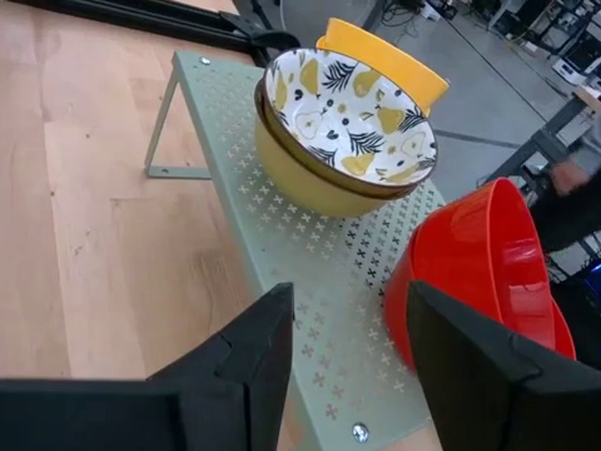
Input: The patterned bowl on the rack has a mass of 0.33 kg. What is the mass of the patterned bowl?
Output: The patterned bowl has a mass of 0.33 kg.
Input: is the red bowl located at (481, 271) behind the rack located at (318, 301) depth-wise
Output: no
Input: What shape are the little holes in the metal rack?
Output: Small crosses.
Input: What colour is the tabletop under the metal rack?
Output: The tabletop is a light wood brown.
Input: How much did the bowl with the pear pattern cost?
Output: The photo can't show that.
